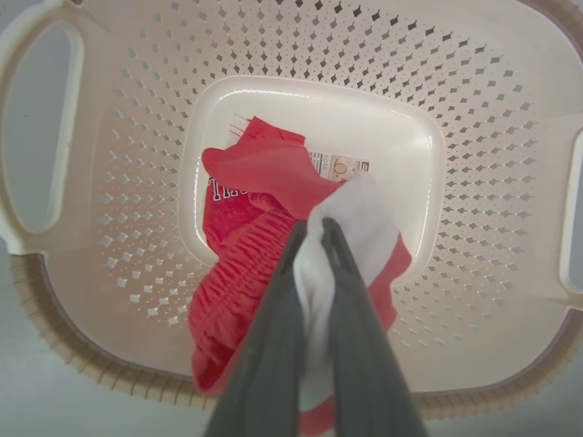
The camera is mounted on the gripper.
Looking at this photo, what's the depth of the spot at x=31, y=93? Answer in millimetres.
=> 314mm
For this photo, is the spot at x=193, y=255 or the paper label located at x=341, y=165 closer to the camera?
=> the spot at x=193, y=255
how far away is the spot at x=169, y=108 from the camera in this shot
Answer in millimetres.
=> 226mm
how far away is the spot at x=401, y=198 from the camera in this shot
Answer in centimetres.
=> 29.9cm
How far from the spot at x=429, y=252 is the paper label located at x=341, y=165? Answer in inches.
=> 5.1in
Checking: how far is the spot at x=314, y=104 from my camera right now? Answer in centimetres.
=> 29.0cm
